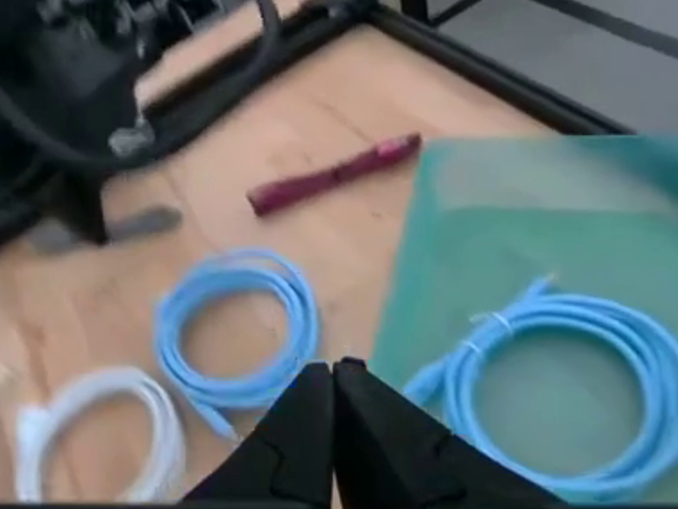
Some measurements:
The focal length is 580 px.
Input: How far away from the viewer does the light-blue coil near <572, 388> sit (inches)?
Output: The camera is 15.0 inches from the light-blue coil near <572, 388>.
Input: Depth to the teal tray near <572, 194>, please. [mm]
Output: About 479 millimeters from the camera.
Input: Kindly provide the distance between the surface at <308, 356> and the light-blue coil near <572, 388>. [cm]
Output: I get 17.7 centimeters.
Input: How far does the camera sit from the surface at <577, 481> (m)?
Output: Its depth is about 0.334 meters.
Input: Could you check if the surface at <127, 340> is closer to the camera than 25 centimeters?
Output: no
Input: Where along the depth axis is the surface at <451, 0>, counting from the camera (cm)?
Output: Its depth is about 232.6 centimeters.
